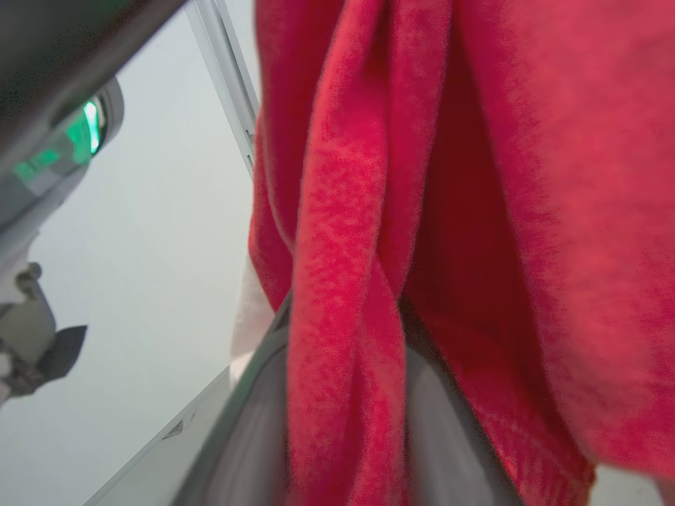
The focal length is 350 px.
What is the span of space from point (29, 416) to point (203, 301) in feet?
0.942

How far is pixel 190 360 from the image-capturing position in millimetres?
626

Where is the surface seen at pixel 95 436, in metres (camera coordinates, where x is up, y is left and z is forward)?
(-0.287, 0.377, 0.524)

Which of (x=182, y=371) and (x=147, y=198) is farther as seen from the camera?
(x=182, y=371)

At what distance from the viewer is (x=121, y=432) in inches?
21.67

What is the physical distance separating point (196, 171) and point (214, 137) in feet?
0.230

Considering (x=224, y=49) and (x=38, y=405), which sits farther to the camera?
(x=224, y=49)

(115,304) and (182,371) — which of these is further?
(182,371)

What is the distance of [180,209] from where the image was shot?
580 millimetres

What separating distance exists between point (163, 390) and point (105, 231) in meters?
0.289

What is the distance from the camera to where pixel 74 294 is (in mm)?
483

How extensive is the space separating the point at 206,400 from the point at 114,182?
428mm

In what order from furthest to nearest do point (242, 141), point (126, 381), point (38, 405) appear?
point (242, 141), point (126, 381), point (38, 405)

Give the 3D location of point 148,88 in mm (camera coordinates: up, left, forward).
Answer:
(253, 289, 519)

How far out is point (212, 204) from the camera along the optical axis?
62.1 cm

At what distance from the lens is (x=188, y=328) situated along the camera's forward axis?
2.019ft

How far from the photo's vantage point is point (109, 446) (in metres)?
0.540

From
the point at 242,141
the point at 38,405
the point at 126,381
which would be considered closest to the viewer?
the point at 38,405

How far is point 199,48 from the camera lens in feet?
1.871

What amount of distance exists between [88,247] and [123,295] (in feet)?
0.294

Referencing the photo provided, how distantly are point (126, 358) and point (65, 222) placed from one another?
229mm

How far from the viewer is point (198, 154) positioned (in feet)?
1.936

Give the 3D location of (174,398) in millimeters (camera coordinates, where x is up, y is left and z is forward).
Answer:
(-261, 290, 611)
